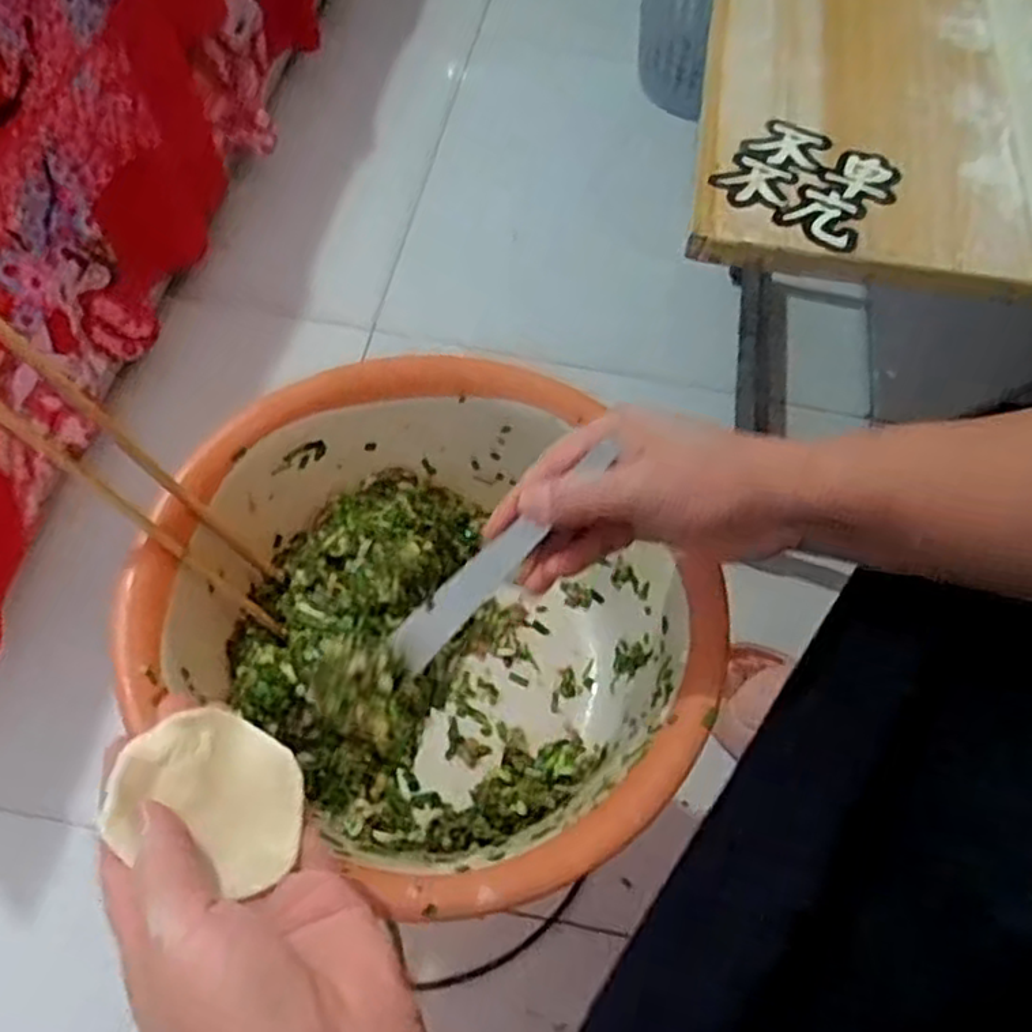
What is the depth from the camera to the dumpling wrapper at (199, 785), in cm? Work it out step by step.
Edges: (101, 803), (304, 801)
Actual span across the line of sight: about 7.0 cm
Span in pixels = sqrt((304 - 101)^2 + (803 - 801)^2) = 203 px
Focal length: about 880 px
Distance from the camera = focal length * actual span / span in pixels = 880 * 7.0 / 203 = 30.3 cm
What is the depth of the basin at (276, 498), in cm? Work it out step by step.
Edges: (111, 638), (728, 638)
Actual span across the line of sight: about 33.8 cm
Span in pixels = 728 - 111 = 617 px
Distance from the camera = focal length * actual span / span in pixels = 880 * 33.8 / 617 = 48.2 cm
